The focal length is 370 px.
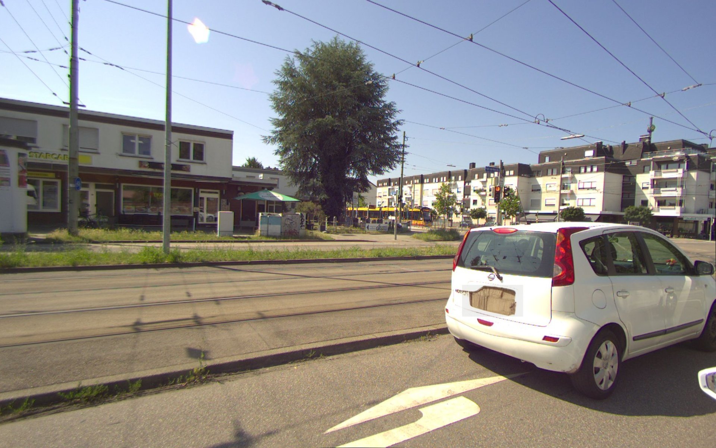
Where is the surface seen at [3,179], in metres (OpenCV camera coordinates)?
(-15.05, -1.93, 15.48)

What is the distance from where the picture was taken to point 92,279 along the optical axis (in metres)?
7.34

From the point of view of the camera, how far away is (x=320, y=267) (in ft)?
33.5

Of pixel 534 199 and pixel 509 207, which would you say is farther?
pixel 534 199

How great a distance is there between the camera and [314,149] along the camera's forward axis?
35936 mm

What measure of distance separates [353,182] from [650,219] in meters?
53.0

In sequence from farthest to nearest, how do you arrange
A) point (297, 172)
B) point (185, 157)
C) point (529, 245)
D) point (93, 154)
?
point (297, 172) → point (185, 157) → point (93, 154) → point (529, 245)

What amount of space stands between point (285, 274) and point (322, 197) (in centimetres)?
2964

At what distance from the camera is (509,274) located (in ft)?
11.5

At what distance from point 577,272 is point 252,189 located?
29.7 meters

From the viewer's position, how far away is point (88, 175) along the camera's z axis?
2413 centimetres

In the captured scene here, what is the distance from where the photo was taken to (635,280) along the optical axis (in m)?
3.63

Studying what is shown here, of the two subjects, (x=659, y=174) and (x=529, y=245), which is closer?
(x=529, y=245)

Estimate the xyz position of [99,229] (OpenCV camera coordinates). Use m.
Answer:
(-12.69, 0.15, 17.81)

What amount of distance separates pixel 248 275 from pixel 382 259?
16.8 ft

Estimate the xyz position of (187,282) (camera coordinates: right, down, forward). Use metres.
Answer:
(-3.50, 1.08, 7.42)

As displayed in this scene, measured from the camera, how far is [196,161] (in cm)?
2555

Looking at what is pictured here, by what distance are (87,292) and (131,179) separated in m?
22.5

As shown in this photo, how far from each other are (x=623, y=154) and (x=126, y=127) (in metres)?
73.5

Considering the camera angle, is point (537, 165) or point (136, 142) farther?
point (537, 165)

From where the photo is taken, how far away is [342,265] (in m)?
10.9

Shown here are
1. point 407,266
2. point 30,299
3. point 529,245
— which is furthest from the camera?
point 407,266

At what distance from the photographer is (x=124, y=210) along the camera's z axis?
25224 mm
